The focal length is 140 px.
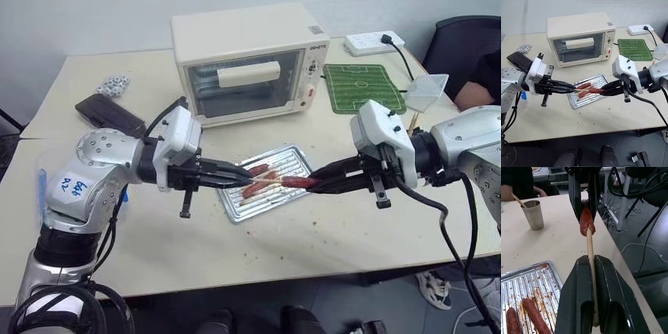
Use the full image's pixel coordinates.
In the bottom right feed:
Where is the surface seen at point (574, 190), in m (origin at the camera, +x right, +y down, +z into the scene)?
(-0.012, -0.074, 0.169)

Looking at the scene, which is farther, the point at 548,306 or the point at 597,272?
the point at 548,306

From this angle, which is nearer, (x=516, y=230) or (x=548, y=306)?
(x=548, y=306)

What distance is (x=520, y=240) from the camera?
43.9 centimetres

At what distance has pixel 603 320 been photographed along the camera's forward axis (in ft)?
0.21

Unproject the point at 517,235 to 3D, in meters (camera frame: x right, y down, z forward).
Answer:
(-0.229, -0.051, 0.463)

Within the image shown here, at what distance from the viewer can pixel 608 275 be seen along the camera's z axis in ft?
0.23

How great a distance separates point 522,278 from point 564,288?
283 millimetres

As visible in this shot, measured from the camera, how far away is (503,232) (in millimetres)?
481

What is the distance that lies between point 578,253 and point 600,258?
0.29 metres

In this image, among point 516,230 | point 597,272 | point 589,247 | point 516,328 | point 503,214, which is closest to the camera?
point 597,272

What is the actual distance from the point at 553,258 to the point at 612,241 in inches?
7.14

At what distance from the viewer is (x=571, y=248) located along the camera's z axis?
0.40 metres

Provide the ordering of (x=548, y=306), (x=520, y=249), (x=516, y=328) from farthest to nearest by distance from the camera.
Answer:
1. (x=520, y=249)
2. (x=548, y=306)
3. (x=516, y=328)

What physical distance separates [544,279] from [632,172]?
0.29 meters

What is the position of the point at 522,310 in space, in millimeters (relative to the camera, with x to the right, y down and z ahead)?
(-115, 113, 251)

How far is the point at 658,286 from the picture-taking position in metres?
0.45

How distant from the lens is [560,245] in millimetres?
410

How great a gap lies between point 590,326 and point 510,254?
390 mm

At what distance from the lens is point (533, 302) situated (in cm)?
26.4

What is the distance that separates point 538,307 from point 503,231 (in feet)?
1.18

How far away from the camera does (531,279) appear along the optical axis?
309 mm
